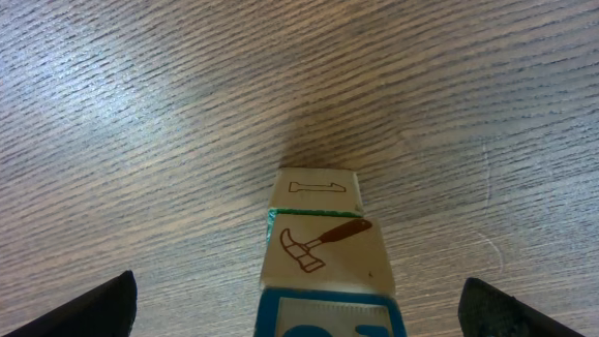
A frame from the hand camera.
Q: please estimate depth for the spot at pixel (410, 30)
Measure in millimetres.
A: Around 106 mm.
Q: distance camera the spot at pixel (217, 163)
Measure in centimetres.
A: About 13.0 cm from the camera.
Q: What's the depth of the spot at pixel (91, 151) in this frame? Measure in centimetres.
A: Around 13.1 cm.
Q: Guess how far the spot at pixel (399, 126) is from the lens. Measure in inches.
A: Looks like 4.7 in.
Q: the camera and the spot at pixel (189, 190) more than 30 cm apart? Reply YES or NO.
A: NO.
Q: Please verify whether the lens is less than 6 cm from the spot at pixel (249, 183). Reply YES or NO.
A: NO.
